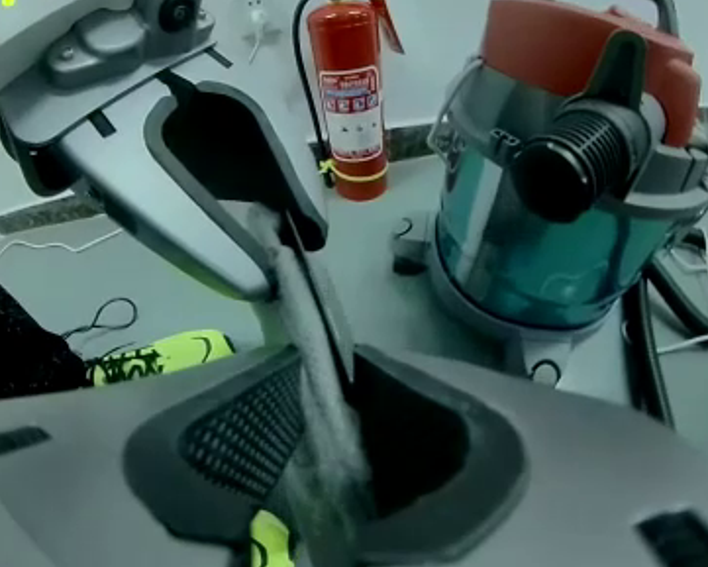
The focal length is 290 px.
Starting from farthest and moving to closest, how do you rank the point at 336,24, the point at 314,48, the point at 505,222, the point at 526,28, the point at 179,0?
the point at 314,48
the point at 336,24
the point at 505,222
the point at 526,28
the point at 179,0

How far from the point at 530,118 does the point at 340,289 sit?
1.314 ft

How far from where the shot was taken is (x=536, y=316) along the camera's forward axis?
0.351m

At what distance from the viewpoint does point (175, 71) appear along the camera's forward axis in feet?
0.299

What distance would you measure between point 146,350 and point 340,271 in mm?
351

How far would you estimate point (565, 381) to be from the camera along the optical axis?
40.9 centimetres

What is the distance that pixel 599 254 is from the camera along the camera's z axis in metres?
0.256

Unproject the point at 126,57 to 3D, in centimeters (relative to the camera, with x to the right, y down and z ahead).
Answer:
(-8.5, -7.8, 6.8)

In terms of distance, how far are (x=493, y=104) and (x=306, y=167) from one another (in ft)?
0.634

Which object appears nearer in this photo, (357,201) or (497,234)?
(497,234)

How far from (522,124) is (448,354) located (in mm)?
333

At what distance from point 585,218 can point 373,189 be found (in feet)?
1.559

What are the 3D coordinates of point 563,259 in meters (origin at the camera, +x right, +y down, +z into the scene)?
(0.213, -0.014, 0.272)

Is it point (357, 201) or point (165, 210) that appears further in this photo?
point (357, 201)

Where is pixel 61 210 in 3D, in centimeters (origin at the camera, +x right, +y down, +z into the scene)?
(-90.9, -16.6, 65.1)

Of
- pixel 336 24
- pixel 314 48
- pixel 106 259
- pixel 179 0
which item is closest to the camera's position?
pixel 179 0

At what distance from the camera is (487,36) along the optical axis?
19.1 centimetres

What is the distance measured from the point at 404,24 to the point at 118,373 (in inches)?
31.63

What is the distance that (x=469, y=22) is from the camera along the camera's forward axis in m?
0.456

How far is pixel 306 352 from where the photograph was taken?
115 millimetres

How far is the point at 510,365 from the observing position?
37.9cm

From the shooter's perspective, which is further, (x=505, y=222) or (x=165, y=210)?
(x=505, y=222)

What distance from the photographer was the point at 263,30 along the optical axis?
0.416 metres
